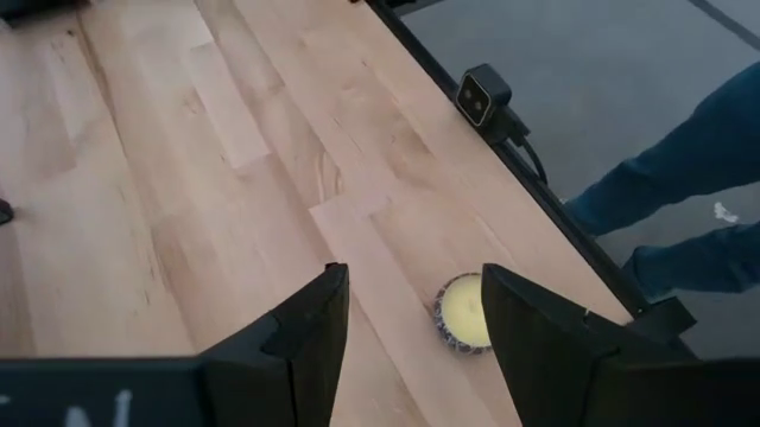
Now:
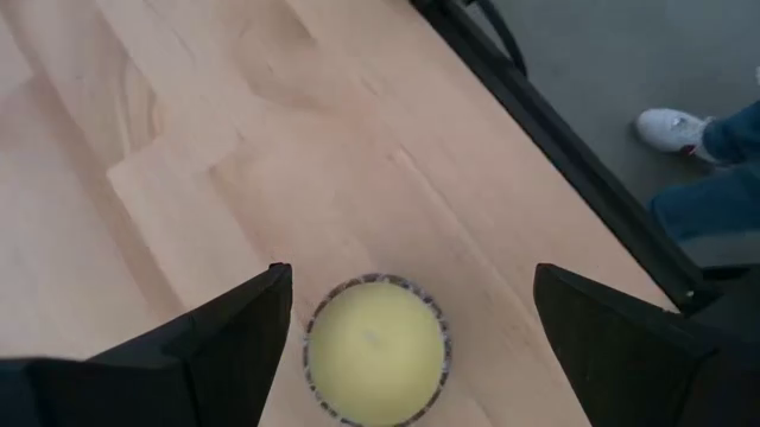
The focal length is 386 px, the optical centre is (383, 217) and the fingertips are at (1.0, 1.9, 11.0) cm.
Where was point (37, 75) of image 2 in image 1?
[272, 153]
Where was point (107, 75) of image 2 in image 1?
[312, 158]
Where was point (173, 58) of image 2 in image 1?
[351, 153]
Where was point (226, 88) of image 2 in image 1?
[381, 172]
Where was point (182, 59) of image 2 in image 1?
[356, 155]
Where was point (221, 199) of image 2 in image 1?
[377, 232]
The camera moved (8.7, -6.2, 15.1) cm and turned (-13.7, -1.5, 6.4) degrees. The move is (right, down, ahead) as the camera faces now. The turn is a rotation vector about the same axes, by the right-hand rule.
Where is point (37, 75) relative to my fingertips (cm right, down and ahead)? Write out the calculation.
Match in image 1: (272, 153)
Lens distortion: small
Without the rotation = (272, 153) rotated by (13.7, 1.5, -6.4) degrees = (264, 67)
Disparity in x = 264 - 37 = 227 px
Pixels from centre = 264 - 383 = -119 px
Depth = (focal length * move right - pixels from centre * move ahead) / disparity = (386 * 8.7 - (-119) * 15.1) / 227 = (3358.2 - (-1796.9)) / 227 = 5155.1 / 227 = 22.7 cm
Right of the camera ≈ -20.6 cm
Down from the camera ≈ -8.5 cm
Offset = (right, down, depth) - fingertips = (-20.6, -8.5, 22.7) - (1.0, 1.9, 11.0) = (-21.6, -10.4, 11.7) cm
Between the fingers? no
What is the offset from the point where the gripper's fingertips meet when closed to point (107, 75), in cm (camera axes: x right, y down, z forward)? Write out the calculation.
Match in image 1: (312, 158)
Lens distortion: small
Without the rotation = (312, 158) rotated by (13.7, 1.5, -6.4) degrees = (306, 67)
Disparity in x = 306 - 107 = 199 px
Pixels from centre = 306 - 383 = -77 px
Depth = (focal length * move right - pixels from centre * move ahead) / disparity = (386 * 8.7 - (-77) * 15.1) / 199 = (3358.2 - (-1162.7)) / 199 = 4520.9 / 199 = 22.7 cm
Right of the camera ≈ -16.5 cm
Down from the camera ≈ -8.5 cm
Offset = (right, down, depth) - fingertips = (-16.5, -8.5, 22.7) - (1.0, 1.9, 11.0) = (-17.5, -10.4, 11.7) cm
Between the fingers? no
